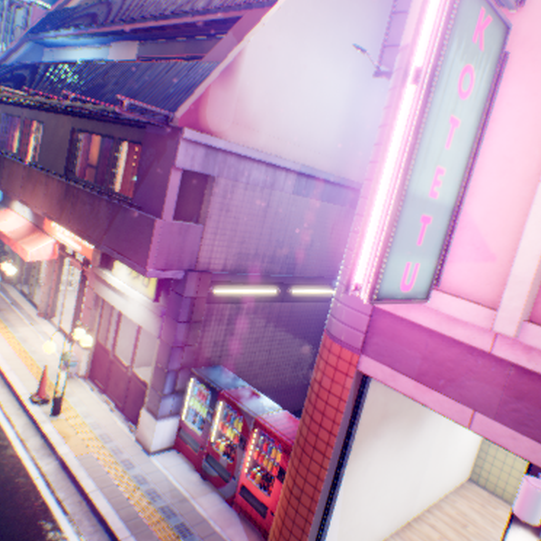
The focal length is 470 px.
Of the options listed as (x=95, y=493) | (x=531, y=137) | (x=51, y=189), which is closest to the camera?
(x=531, y=137)

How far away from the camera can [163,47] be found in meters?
15.3

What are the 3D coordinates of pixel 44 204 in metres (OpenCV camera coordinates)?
(-6.52, -1.92, 13.59)

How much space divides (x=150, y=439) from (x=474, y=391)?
7.69 metres

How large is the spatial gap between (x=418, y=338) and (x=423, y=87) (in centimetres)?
332

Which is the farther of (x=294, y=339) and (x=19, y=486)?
(x=294, y=339)

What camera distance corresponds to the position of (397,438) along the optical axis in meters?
8.94

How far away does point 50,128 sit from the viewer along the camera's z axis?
672 inches

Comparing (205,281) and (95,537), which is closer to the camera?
(95,537)

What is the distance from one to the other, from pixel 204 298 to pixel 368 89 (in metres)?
7.28

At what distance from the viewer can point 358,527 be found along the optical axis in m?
8.86

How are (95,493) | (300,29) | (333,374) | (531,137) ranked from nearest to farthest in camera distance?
1. (531,137)
2. (333,374)
3. (95,493)
4. (300,29)

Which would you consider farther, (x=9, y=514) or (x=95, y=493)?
(x=95, y=493)

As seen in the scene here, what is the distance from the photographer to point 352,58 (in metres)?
11.8

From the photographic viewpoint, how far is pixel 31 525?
846 centimetres

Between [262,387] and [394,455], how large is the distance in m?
4.93

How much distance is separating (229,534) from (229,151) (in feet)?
25.2

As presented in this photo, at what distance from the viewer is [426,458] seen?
34.2 ft

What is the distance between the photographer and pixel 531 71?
5.44 metres

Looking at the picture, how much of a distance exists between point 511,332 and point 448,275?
113 cm

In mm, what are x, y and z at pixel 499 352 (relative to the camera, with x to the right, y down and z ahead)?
(2743, 978, 5513)

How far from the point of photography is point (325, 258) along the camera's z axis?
531 inches

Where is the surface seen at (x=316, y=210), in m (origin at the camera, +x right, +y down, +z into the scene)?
(1.26, -1.65, 12.61)
